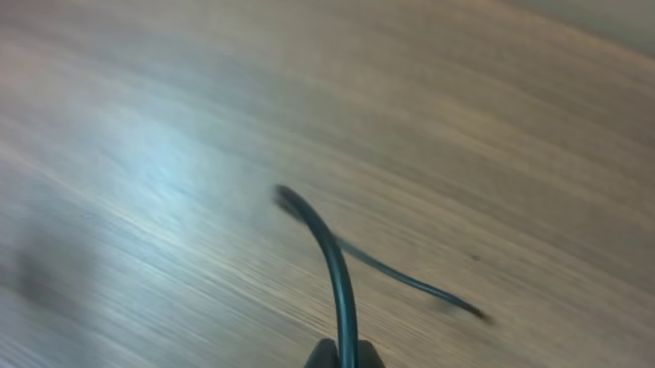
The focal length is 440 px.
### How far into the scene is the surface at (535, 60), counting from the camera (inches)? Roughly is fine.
17 in.

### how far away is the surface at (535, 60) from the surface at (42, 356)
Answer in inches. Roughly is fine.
Straight line: 20 in.

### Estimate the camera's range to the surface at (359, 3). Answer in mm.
Estimated at 461 mm.

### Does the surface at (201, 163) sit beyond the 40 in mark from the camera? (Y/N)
N.

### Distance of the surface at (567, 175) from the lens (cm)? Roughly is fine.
Depth: 38 cm.

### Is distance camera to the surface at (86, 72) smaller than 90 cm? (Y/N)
Y.

